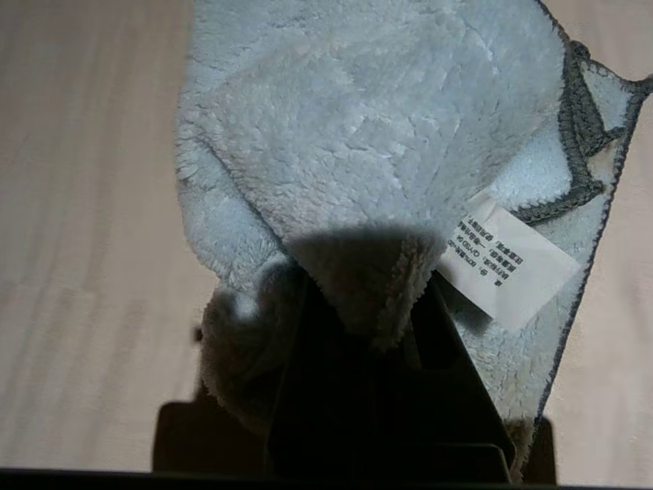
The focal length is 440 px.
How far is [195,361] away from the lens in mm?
131

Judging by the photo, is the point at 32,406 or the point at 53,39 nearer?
the point at 32,406

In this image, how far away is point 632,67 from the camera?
14.5 centimetres

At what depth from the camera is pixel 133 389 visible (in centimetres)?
12.8

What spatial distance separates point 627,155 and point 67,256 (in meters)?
0.179

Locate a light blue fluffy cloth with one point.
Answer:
(365, 122)

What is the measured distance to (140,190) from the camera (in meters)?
0.142

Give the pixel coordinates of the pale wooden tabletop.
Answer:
(24, 239)

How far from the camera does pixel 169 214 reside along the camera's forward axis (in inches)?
5.49

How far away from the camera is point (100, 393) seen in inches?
5.05

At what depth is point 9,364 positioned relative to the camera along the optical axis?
131 millimetres

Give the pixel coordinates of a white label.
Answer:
(508, 265)

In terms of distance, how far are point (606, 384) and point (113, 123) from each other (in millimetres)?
172

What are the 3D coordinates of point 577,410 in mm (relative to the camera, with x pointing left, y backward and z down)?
(-71, -123, 47)

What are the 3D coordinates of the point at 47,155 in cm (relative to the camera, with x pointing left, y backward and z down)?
(9.2, -14.6, -3.0)

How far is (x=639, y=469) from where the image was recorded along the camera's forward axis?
0.119 meters

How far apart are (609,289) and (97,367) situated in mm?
153

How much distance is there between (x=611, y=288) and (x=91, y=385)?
15.6 cm
